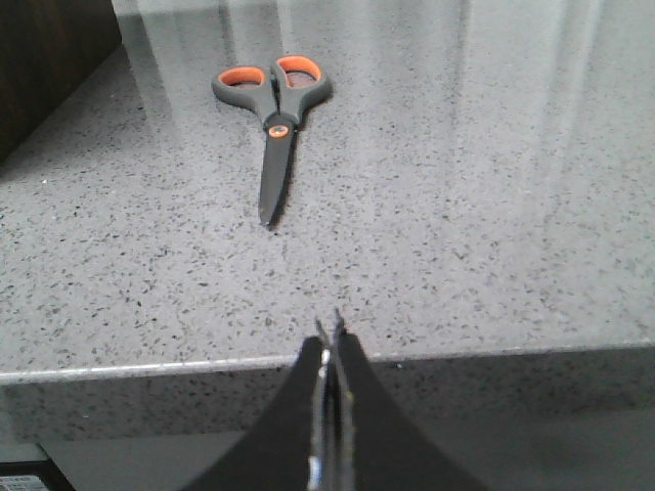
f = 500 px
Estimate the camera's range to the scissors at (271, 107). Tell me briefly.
It's roughly 12.2 inches from the lens.
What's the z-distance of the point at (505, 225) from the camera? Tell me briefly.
I'd estimate 8.6 inches.
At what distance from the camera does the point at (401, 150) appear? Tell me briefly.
10.9 inches or so.
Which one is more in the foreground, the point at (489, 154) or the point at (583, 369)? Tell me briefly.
the point at (583, 369)
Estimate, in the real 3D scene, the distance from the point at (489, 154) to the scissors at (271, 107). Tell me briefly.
About 5.2 inches apart.
